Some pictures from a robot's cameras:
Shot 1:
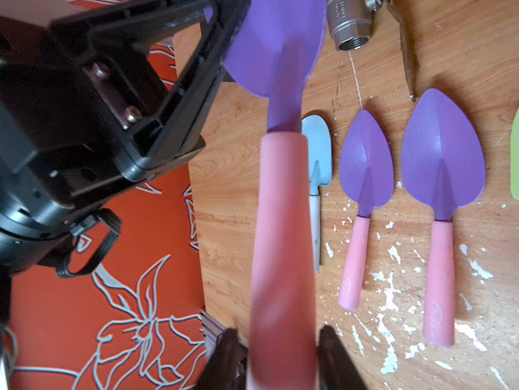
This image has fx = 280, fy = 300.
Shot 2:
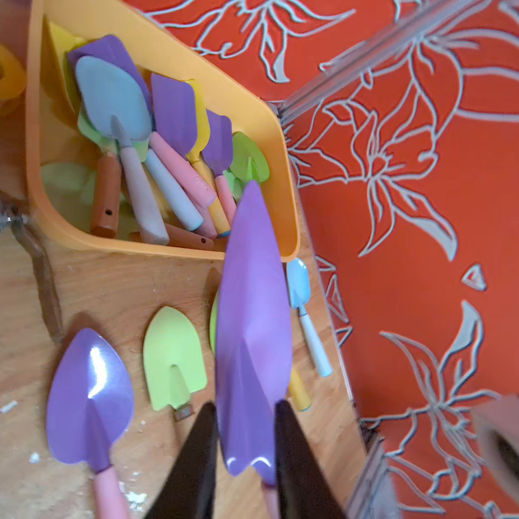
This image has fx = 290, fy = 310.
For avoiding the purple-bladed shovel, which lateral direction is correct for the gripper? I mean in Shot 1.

left

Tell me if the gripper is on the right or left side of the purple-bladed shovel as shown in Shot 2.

right

